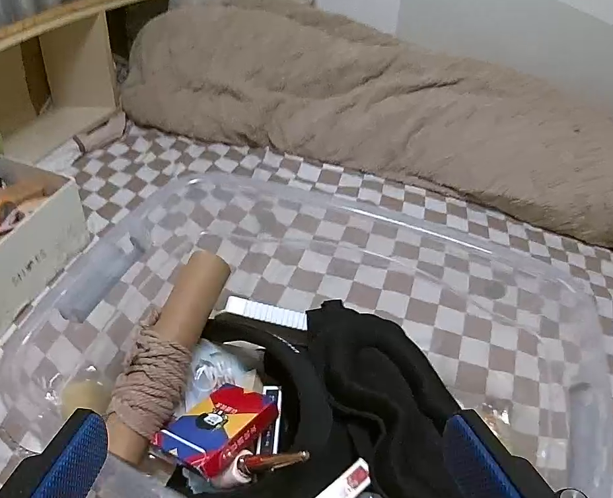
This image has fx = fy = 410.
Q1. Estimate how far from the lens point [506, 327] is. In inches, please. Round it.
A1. About 20 in

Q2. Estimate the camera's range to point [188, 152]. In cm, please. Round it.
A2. About 76 cm

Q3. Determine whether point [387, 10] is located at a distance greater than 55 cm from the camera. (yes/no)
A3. Yes

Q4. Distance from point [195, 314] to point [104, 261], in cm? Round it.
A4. About 10 cm

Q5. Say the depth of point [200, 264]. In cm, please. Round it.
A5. About 37 cm

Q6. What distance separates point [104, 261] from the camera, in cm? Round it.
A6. About 29 cm

